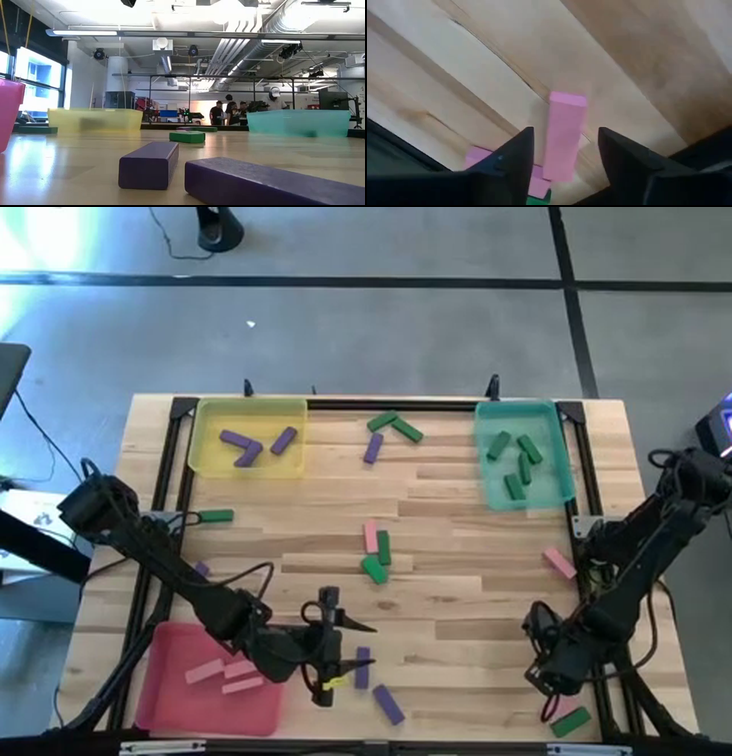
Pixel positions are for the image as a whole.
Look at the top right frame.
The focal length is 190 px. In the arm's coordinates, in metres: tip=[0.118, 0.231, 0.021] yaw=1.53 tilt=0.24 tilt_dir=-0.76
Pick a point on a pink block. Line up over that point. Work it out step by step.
Pink block: pixel (563, 136)
Going straight down, the gripper lands at: (573, 115)
Gap right in the image ~ -0.006 m
Gap up in the image ~ -0.019 m
Image right, in the arm's axes = (cos(yaw), sin(yaw)) = (cos(1.53), sin(1.53)) = (0.041, 0.999)
Image up, in the arm's axes = (-sin(yaw), cos(yaw)) = (-0.999, 0.041)
Move = gap right * image right + gap up * image up = -0.006 * (0.041, 0.999) + (-0.019) * (-0.999, 0.041) = (0.019, -0.007) m
Target = tip + move = (0.118, 0.231) + (0.019, -0.007) = (0.137, 0.224) m
Distance to move = sqrt(0.019**2 + (-0.007)**2) = 0.02025 m
Already lined up (within 0.02 m)? 0.02025 >= 0.02, so no
